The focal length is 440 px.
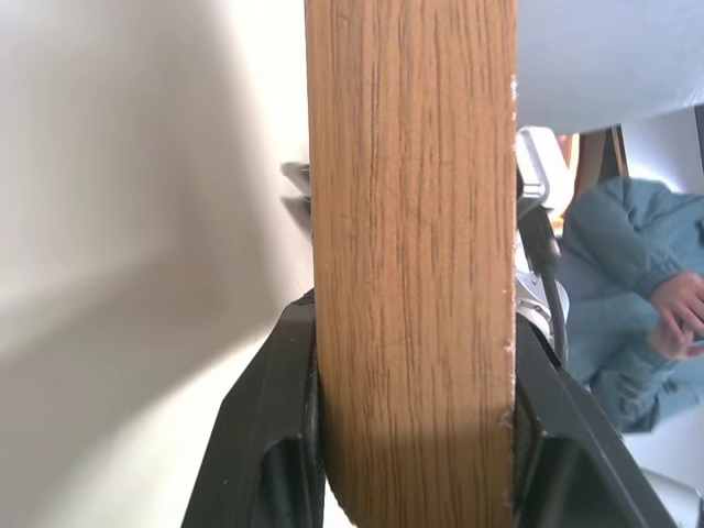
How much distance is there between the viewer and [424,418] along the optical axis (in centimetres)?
6.2

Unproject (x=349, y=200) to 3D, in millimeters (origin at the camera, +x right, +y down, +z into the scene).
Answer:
(0, -9, 62)

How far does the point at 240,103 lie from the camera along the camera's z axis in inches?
6.77

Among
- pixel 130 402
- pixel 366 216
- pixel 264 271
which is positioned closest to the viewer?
pixel 366 216

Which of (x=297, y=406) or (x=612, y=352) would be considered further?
(x=612, y=352)

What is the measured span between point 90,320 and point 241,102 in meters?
0.11

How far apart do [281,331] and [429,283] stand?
2.9cm

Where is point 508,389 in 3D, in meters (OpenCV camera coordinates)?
(0.022, 0.018, 0.061)

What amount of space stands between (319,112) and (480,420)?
50 mm

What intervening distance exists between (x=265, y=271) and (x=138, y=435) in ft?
0.27

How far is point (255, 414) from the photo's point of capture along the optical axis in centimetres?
6.0

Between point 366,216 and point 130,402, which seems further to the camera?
point 130,402

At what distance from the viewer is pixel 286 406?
61 mm

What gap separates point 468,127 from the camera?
0.195 ft

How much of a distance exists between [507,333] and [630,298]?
96.3 centimetres

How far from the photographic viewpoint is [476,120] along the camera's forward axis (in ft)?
0.19

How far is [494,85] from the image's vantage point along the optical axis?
5.9 centimetres

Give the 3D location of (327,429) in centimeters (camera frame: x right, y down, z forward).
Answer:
(-0.4, 2.5, 6.7)

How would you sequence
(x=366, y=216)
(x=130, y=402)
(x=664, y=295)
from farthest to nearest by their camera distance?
(x=664, y=295)
(x=130, y=402)
(x=366, y=216)

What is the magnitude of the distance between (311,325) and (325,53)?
0.144 feet

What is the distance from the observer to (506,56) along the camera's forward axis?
59mm

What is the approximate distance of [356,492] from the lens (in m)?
0.07

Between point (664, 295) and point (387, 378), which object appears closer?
point (387, 378)
